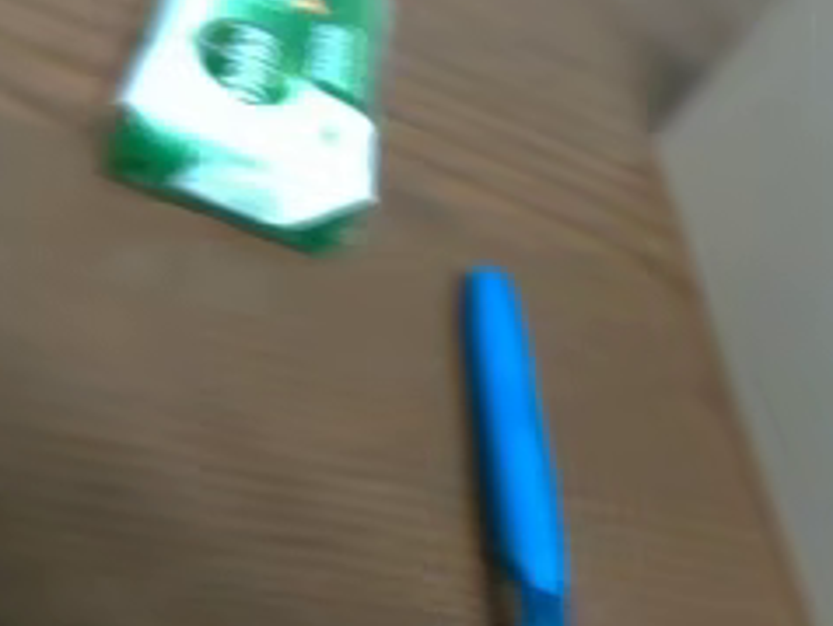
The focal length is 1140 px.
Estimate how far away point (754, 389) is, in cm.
31.3
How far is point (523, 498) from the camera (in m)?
0.238
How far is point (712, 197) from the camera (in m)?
0.345
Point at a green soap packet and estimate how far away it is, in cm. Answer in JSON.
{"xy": [250, 92], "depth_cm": 25.5}
